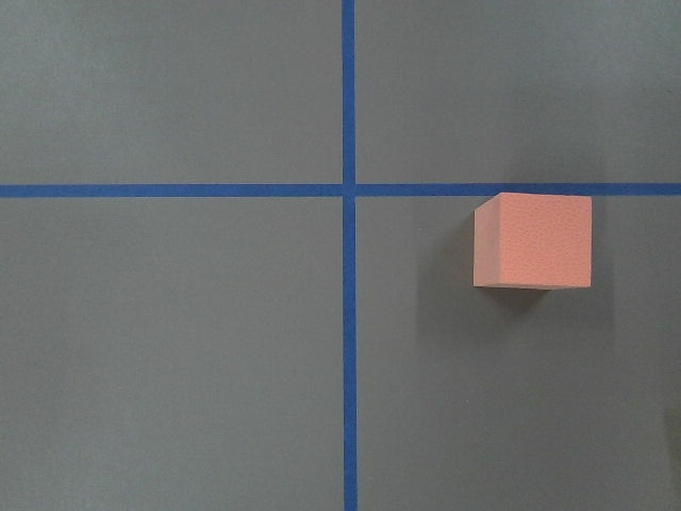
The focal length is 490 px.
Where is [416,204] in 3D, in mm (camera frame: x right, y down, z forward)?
(60, -41, 389)

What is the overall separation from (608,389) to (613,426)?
2.8cm

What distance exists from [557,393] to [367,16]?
0.333 metres

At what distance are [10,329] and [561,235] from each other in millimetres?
411

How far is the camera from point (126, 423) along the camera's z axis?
0.376m

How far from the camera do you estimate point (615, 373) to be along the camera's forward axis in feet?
1.246

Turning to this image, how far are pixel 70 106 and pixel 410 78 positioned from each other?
0.272m

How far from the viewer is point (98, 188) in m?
0.389

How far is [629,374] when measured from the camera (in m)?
0.380

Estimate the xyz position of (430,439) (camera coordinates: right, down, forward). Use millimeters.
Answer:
(68, 138, 376)

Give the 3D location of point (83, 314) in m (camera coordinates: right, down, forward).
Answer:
(-0.199, 0.044, 0.382)

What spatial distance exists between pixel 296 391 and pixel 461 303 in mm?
144

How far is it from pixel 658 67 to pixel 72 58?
18.59 inches

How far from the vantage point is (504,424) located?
377 millimetres

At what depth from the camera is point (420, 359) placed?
380 millimetres

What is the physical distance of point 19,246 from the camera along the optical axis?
15.17 inches

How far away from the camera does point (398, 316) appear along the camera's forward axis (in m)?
0.383

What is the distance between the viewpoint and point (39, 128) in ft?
1.286
